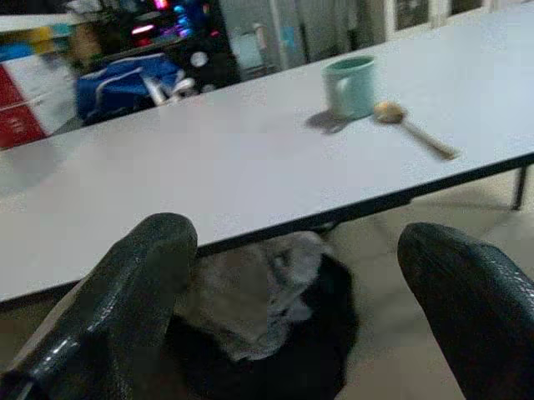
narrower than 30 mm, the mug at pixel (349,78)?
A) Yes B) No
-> B
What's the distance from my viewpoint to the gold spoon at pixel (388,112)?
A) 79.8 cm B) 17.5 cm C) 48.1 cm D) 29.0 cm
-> C
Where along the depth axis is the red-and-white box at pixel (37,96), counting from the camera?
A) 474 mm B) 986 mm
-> B
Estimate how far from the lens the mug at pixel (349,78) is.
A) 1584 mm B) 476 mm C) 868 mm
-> B
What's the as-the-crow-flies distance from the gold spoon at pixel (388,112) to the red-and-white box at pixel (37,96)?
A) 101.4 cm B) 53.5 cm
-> A
